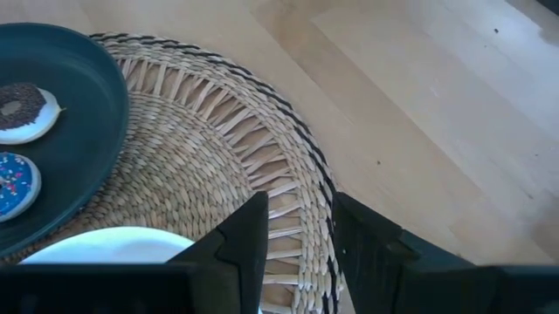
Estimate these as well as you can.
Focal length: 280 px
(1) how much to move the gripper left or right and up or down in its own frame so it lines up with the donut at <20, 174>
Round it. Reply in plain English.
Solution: The in-plane displacement from the gripper axis to the donut at <20, 174> amounts to 7 inches to the left and 1 inch down.
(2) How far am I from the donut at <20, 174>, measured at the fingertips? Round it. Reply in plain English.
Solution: Measured from the fingertips, the donut at <20, 174> is 8 inches away.
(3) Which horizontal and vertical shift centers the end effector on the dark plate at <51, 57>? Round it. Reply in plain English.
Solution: Lining the jaws up with the dark plate at <51, 57> requires a translation of 8 inches to the left and 2 inches up.
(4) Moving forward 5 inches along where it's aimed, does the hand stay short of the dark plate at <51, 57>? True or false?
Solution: true
